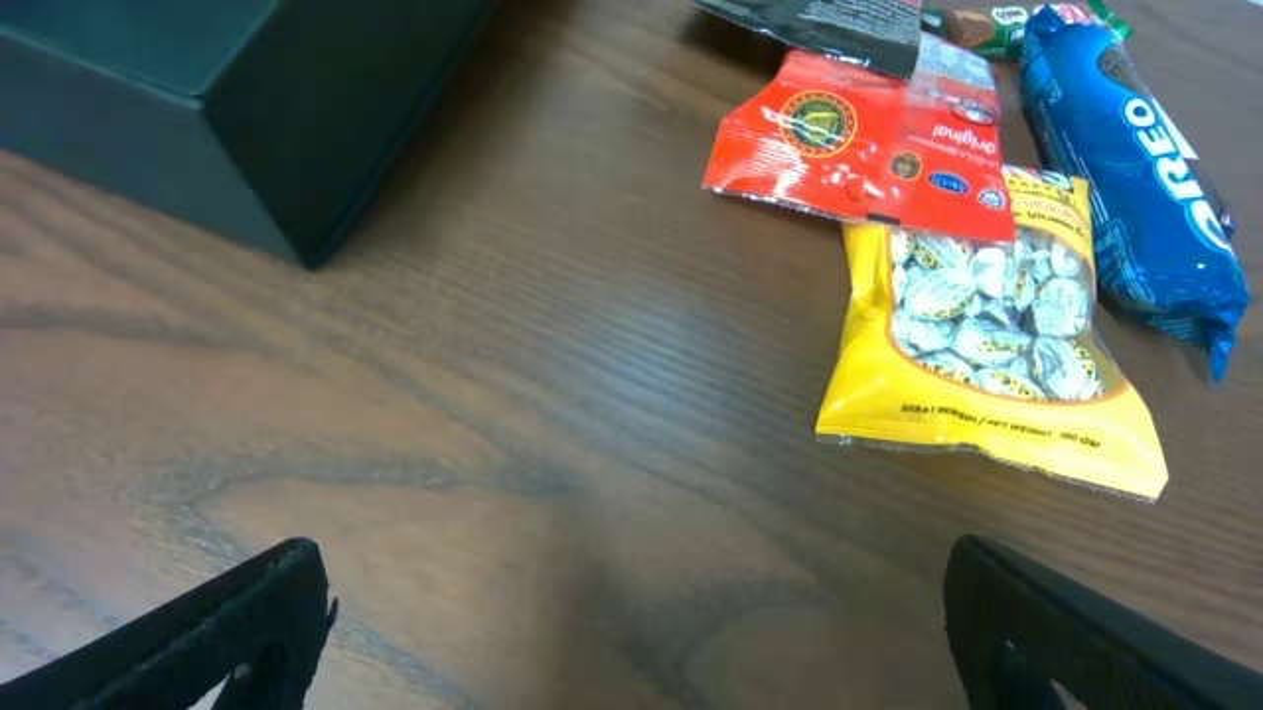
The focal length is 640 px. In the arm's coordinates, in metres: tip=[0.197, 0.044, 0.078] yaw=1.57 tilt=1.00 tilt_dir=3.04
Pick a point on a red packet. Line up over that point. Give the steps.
Red packet: pixel (857, 137)
Going straight down, the gripper lands at: (573, 661)
Gap right in the image ≈ 0.093 m
Gap up in the image ≈ 0.175 m
Image right, in the arm's axes = (cos(yaw), sin(yaw)) = (cos(1.57), sin(1.57)) = (0.001, 1.000)
Image up, in the arm's axes = (-sin(yaw), cos(yaw)) = (-1.000, 0.001)
Move = gap right * image right + gap up * image up = 0.093 * (0.001, 1.000) + 0.175 * (-1.000, 0.001) = (-0.175, 0.093) m
Target = tip + move = (0.197, 0.044) + (-0.175, 0.093) = (0.022, 0.137) m
Distance to move = sqrt((-0.175)^2 + 0.093^2) = 0.198 m
Lined up before moving (within 0.02 m)? 0.198 >= 0.02, so no
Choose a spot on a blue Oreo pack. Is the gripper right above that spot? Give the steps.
Blue Oreo pack: pixel (1133, 160)
Going straight down, the gripper lands at: (573, 661)
Gap right in the image ≈ 0.221 m
Gap up in the image ≈ 0.191 m
Image right, in the arm's axes = (cos(yaw), sin(yaw)) = (cos(1.57), sin(1.57)) = (0.001, 1.000)
Image up, in the arm's axes = (-sin(yaw), cos(yaw)) = (-1.000, 0.001)
Move = gap right * image right + gap up * image up = 0.221 * (0.001, 1.000) + 0.191 * (-1.000, 0.001) = (-0.191, 0.221) m
Target = tip + move = (0.197, 0.044) + (-0.191, 0.221) = (0.006, 0.265) m
Distance to move = sqrt((-0.191)^2 + 0.221^2) = 0.292 m
Lined up (within 0.02 m)? 0.292 >= 0.02, so no
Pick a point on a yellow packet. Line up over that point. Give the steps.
Yellow packet: pixel (997, 314)
Going straight down, the gripper lands at: (573, 661)
Gap right in the image ≈ 0.129 m
Gap up in the image ≈ 0.101 m
Image right, in the arm's axes = (cos(yaw), sin(yaw)) = (cos(1.57), sin(1.57)) = (0.001, 1.000)
Image up, in the arm's axes = (-sin(yaw), cos(yaw)) = (-1.000, 0.001)
Move = gap right * image right + gap up * image up = 0.129 * (0.001, 1.000) + 0.101 * (-1.000, 0.001) = (-0.101, 0.129) m
Target = tip + move = (0.197, 0.044) + (-0.101, 0.129) = (0.096, 0.173) m
Distance to move = sqrt((-0.101)^2 + 0.129^2) = 0.164 m
Lined up before moving (within 0.02 m)? 0.164 >= 0.02, so no
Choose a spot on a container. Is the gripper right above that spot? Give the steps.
Container: pixel (218, 99)
Going straight down, the gripper lands at: (573, 661)
Gap right in the image ≈ -0.099 m
Gap up in the image ≈ 0.111 m
Image right, in the arm's axes = (cos(yaw), sin(yaw)) = (cos(1.57), sin(1.57)) = (0.001, 1.000)
Image up, in the arm's axes = (-sin(yaw), cos(yaw)) = (-1.000, 0.001)
Move = gap right * image right + gap up * image up = -0.099 * (0.001, 1.000) + 0.111 * (-1.000, 0.001) = (-0.111, -0.099) m
Target = tip + move = (0.197, 0.044) + (-0.111, -0.099) = (0.086, -0.055) m
Distance to move = sqrt((-0.111)^2 + (-0.099)^2) = 0.149 m
Lined up (within 0.02 m)? 0.149 >= 0.02, so no
